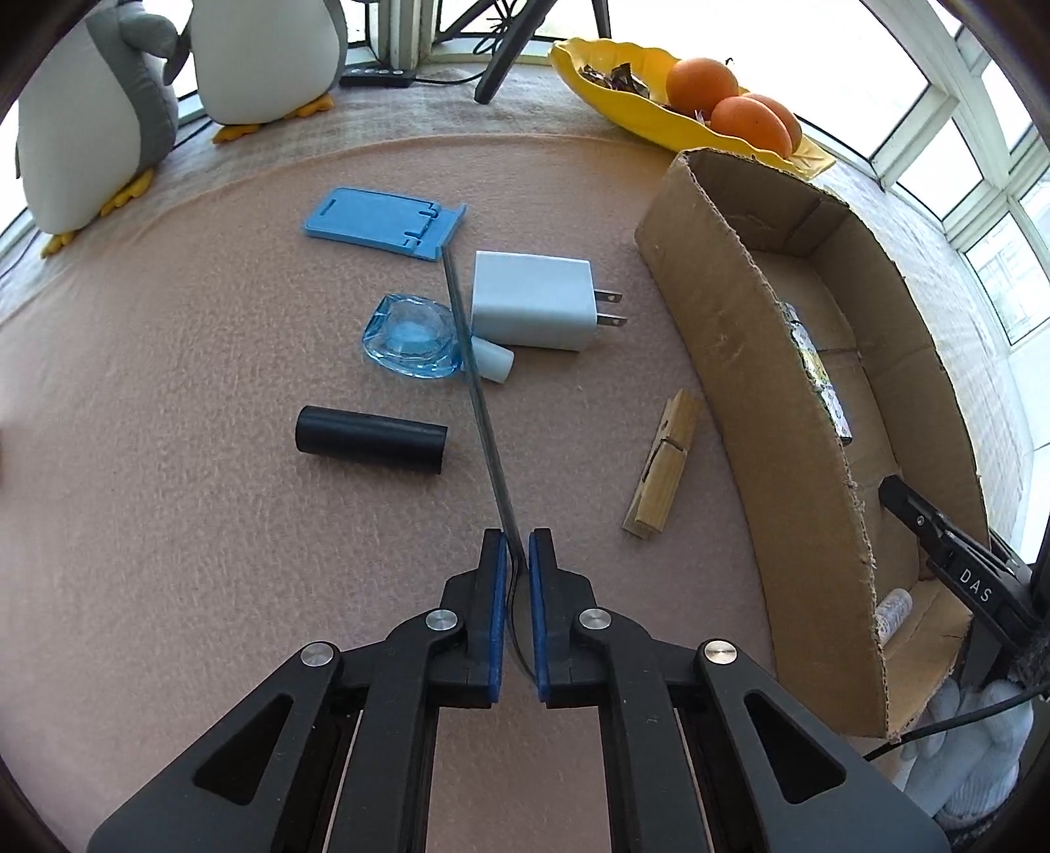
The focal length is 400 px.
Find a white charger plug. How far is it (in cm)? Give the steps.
Pixel: (530, 300)
Endpoints: (472, 295), (596, 306)
Size in the image = sqrt((596 - 472)^2 + (306 - 295)^2) = 124 px
Physical size ≈ 4.5 cm
Depth = focal length * physical size / size in the image = 400 * 4.5 / 124 = 14.5 cm
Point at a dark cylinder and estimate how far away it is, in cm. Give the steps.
Pixel: (355, 436)
Endpoints: (366, 462), (373, 414)
Size in the image = sqrt((373 - 366)^2 + (462 - 414)^2) = 49 px
Physical size ≈ 1.6 cm
Depth = focal length * physical size / size in the image = 400 * 1.6 / 49 = 13.1 cm
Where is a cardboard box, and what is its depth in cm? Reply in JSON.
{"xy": [734, 235], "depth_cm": 11.2}
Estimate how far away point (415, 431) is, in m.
0.126
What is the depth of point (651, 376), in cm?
16.2
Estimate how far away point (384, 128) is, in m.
0.203
